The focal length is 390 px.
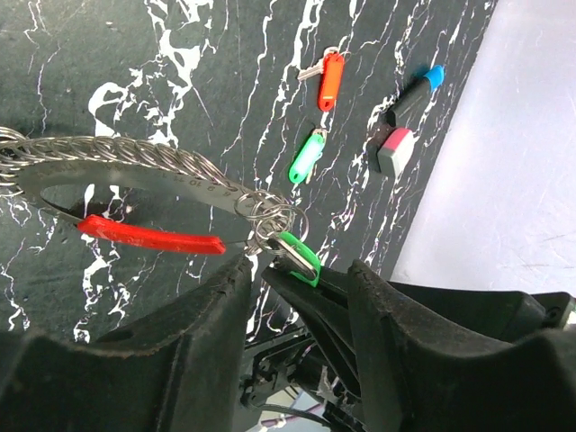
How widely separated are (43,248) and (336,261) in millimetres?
334

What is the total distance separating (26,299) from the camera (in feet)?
0.705

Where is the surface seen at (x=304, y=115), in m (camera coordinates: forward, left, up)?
(0.332, -0.015, 0.085)

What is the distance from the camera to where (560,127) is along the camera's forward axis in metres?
0.557

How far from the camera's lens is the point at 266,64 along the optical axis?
0.917 ft

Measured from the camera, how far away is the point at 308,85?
0.322m

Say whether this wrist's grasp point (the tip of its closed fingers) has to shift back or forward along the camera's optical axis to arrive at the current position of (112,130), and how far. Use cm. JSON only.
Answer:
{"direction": "forward", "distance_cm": 6.6}

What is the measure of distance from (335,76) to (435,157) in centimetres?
33.5

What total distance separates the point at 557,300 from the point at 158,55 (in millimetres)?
221

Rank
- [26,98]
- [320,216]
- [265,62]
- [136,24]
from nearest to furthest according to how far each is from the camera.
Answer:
[26,98] < [136,24] < [265,62] < [320,216]

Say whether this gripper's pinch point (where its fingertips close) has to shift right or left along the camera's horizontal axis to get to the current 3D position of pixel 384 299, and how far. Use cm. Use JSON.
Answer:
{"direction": "right", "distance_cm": 2.1}

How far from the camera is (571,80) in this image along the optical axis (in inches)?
21.61

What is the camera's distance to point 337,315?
161 mm

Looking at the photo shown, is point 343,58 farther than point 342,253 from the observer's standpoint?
No

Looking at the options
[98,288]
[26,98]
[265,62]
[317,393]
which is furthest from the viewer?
[317,393]

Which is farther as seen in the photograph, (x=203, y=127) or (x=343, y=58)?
(x=343, y=58)

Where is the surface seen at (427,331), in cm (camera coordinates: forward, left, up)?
(7.7, -2.8, -2.3)

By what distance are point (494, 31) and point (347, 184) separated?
40.1 cm

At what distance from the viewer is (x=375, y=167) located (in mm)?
469

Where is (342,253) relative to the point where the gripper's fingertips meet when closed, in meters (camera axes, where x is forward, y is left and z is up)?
(0.337, -0.065, -0.028)

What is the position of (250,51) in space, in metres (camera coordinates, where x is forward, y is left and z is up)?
(0.265, 0.025, 0.111)

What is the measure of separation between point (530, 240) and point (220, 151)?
1.729 ft

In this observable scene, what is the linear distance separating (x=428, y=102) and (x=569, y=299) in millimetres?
442

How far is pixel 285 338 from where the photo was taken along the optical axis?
0.455m

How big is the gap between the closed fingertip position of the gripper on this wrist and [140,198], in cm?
13.7

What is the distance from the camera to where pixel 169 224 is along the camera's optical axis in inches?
10.58

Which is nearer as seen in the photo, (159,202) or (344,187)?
(159,202)
